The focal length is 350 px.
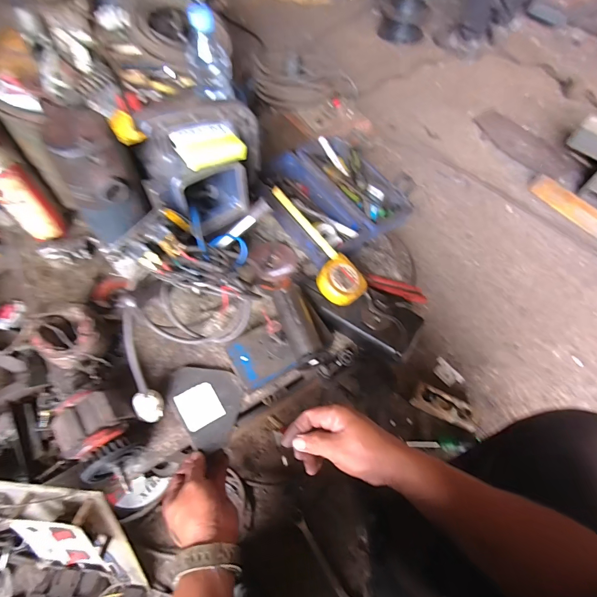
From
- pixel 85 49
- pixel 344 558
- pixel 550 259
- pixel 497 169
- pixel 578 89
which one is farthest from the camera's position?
pixel 578 89

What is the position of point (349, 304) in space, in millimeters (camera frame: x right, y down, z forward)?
(89, 12, 601)

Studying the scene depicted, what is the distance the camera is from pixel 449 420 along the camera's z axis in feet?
2.695

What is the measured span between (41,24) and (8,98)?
9.30 inches

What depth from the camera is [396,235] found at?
113.7 cm

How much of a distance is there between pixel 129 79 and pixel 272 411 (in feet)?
2.628

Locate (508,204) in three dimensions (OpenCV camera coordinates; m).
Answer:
(0.736, -0.326, 1.214)

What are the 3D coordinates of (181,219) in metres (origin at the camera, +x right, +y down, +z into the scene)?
(-0.151, -0.101, 0.455)

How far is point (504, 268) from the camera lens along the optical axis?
3.571ft

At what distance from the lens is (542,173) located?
4.317 feet

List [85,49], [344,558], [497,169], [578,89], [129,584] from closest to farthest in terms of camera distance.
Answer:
[129,584]
[344,558]
[85,49]
[497,169]
[578,89]

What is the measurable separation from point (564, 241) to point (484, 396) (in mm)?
636

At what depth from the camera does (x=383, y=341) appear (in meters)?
0.580

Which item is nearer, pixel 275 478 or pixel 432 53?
pixel 275 478

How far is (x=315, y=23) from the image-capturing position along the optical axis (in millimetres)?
1755

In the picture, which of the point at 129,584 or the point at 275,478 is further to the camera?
the point at 275,478

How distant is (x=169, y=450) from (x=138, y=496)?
290mm

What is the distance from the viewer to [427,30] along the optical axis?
177.2cm

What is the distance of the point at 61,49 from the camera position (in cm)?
79.4

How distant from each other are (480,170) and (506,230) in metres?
0.275

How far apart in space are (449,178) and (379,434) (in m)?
1.155

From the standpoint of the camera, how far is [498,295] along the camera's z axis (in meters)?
1.038

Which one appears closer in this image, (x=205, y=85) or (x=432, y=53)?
(x=205, y=85)
